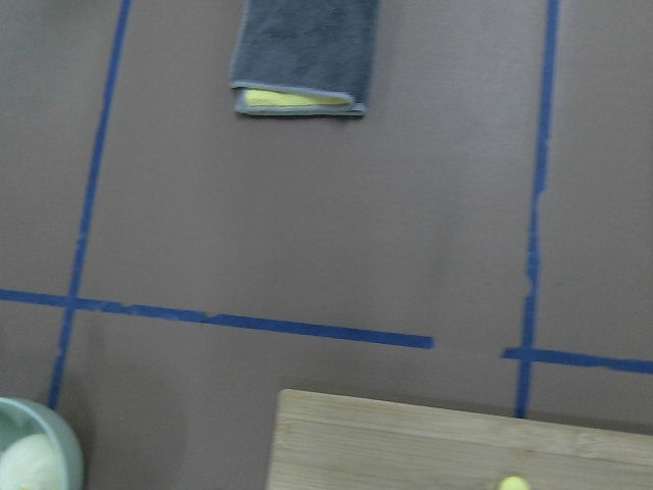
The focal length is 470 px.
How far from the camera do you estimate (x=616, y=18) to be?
402 millimetres

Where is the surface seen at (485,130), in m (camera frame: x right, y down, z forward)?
(0.134, -0.097, 0.402)

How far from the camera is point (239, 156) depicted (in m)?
0.43

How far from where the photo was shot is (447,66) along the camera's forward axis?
1.360 ft

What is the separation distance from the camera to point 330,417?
14.55 inches

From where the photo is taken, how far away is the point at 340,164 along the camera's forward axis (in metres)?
0.41

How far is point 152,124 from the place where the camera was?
17.38 inches

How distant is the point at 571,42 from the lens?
1.326ft

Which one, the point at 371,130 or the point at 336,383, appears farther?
the point at 371,130

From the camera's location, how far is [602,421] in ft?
1.18

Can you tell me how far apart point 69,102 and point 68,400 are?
27.9cm

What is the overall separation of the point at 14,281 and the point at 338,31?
14.68 inches

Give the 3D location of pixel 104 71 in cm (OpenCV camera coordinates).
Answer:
(-21.6, -16.6, 45.6)

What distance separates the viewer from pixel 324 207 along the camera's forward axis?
41.0cm

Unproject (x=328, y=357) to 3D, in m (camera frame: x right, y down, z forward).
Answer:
(0.000, 0.095, 0.392)

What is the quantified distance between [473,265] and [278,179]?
18.4 cm

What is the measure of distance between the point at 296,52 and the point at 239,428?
0.33 m

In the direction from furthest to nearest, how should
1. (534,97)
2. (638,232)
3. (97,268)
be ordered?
(97,268), (534,97), (638,232)

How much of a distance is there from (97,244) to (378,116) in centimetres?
27.9

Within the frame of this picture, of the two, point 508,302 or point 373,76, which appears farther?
point 373,76

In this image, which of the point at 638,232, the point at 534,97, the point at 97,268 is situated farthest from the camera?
the point at 97,268

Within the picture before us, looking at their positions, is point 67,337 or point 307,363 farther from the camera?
point 67,337

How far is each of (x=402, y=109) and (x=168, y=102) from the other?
0.22m
